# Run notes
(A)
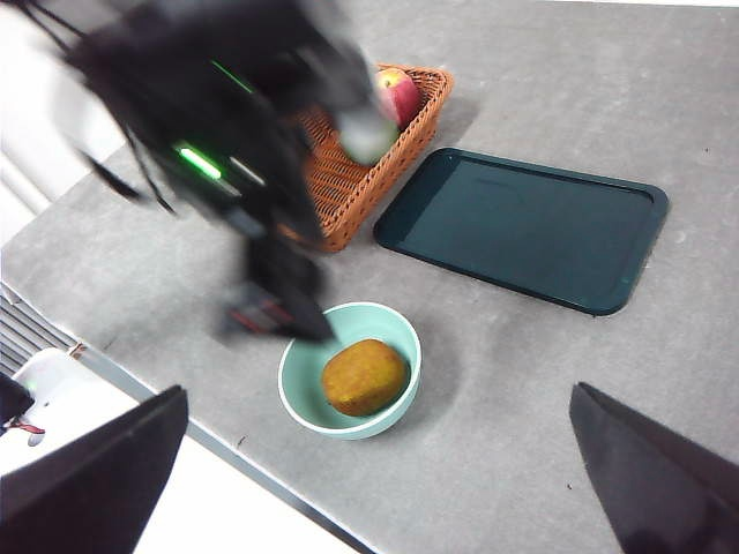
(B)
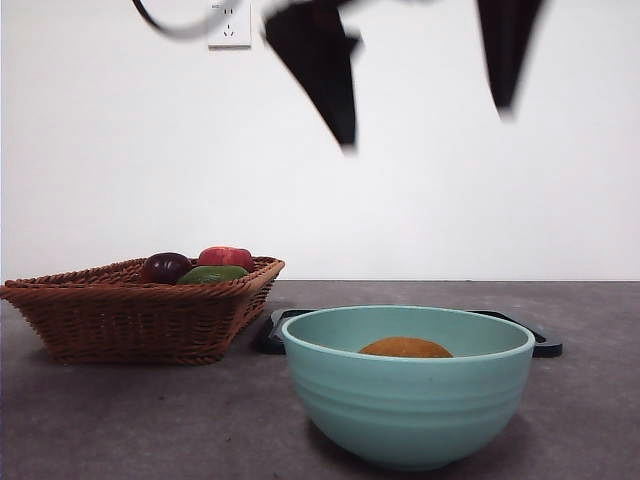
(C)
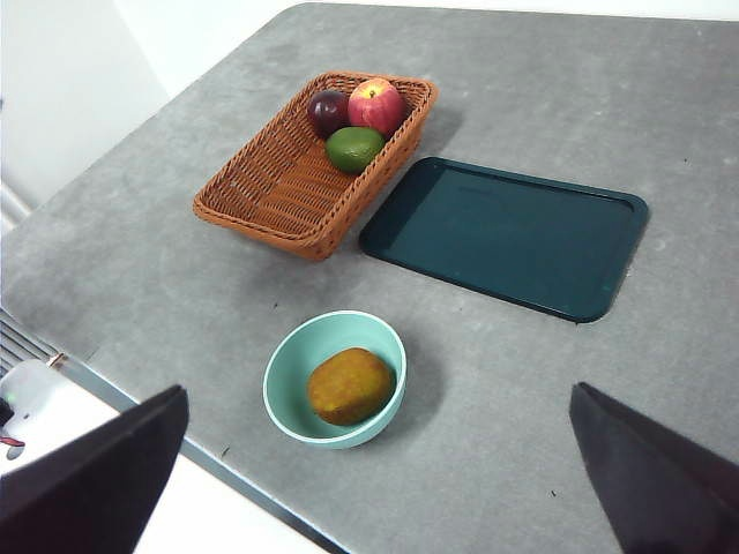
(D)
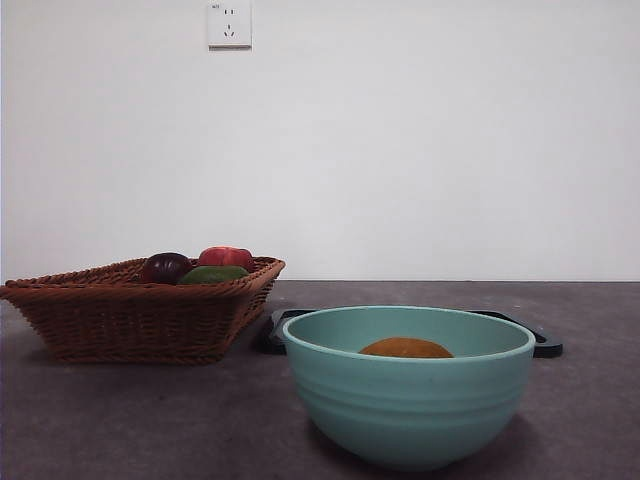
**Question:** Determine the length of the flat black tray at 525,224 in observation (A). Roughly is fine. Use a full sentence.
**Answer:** From one end to the other, the flat black tray at 525,224 in observation (A) is roughly 0.27 m.

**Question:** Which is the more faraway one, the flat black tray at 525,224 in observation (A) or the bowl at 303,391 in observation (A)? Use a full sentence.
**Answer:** Of the flat black tray at 525,224 in observation (A) and the bowl at 303,391 in observation (A), the camera is farther from the flat black tray.

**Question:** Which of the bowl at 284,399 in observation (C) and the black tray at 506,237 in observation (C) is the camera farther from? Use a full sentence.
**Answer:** When the bowl at 284,399 in observation (C) and the black tray at 506,237 in observation (C) are compared by camera distance, the farther is the black tray.

